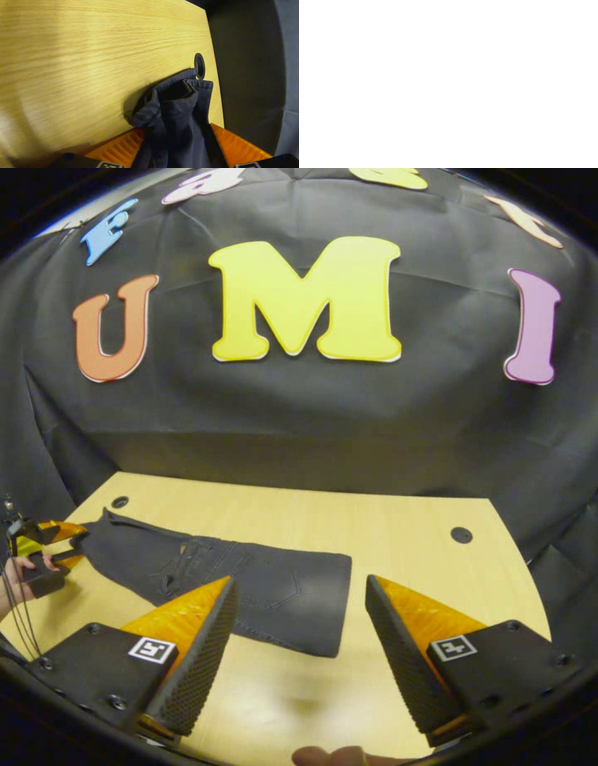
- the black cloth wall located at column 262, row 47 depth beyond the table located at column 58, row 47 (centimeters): 16
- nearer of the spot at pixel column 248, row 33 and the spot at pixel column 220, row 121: spot at pixel column 248, row 33
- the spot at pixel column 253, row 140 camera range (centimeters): 35
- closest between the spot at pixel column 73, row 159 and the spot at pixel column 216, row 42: spot at pixel column 73, row 159
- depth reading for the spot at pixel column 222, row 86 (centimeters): 38
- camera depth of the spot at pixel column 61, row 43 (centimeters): 10
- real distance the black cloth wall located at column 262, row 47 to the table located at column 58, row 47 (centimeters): 36
